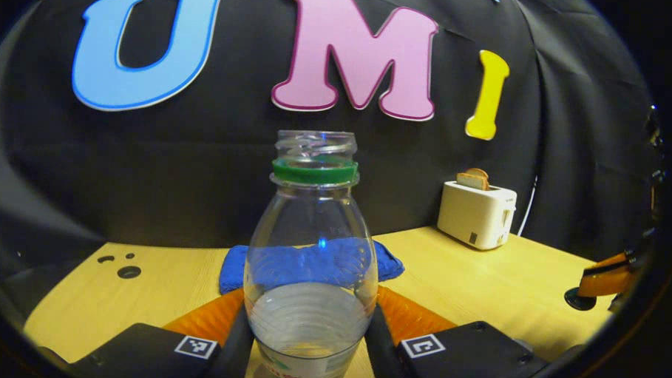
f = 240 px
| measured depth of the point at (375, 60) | 0.369 m. |
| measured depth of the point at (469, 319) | 0.261 m. |
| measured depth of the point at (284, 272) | 0.085 m. |
